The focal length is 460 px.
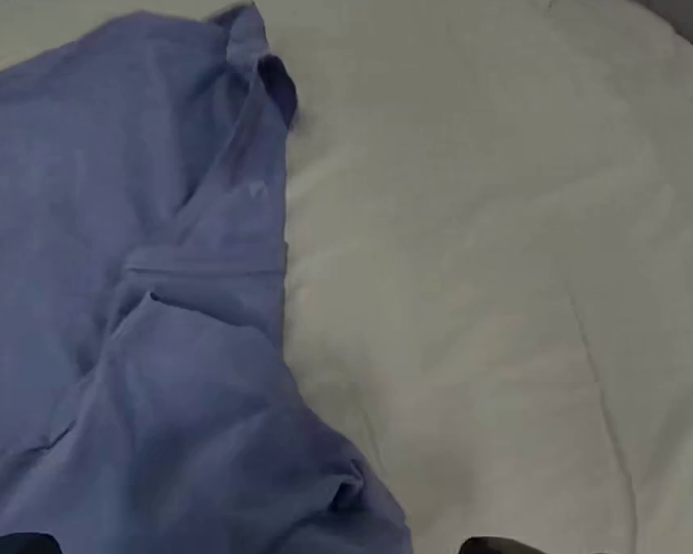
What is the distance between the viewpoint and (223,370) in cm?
18.8

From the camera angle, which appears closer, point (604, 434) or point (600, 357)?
point (604, 434)

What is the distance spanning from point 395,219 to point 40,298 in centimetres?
21.5

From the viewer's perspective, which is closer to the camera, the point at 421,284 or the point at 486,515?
the point at 486,515

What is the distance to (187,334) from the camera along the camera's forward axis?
199 mm

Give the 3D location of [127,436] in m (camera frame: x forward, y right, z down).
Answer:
(0.167, -0.090, 0.066)

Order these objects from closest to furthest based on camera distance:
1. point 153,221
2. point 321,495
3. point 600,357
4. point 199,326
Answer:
point 321,495 → point 199,326 → point 600,357 → point 153,221

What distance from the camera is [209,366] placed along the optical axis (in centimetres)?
18.9

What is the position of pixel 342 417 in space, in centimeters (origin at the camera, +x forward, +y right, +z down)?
(19.7, -0.1, 6.2)

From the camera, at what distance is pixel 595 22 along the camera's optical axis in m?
0.58

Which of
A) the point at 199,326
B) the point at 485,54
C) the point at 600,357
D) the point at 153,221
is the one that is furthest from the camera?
the point at 485,54

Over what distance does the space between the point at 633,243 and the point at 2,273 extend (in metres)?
0.42

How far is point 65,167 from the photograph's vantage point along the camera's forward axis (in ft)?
0.96

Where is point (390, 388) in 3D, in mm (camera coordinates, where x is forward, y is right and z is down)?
(209, 21, 51)

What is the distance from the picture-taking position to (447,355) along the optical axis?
0.730 ft

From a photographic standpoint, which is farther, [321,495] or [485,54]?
[485,54]

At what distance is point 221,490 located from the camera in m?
0.16

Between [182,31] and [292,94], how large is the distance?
0.14 metres

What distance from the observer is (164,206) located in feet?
0.89

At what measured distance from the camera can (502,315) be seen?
0.789 feet

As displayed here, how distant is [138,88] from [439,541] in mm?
405

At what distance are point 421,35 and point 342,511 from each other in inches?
18.62
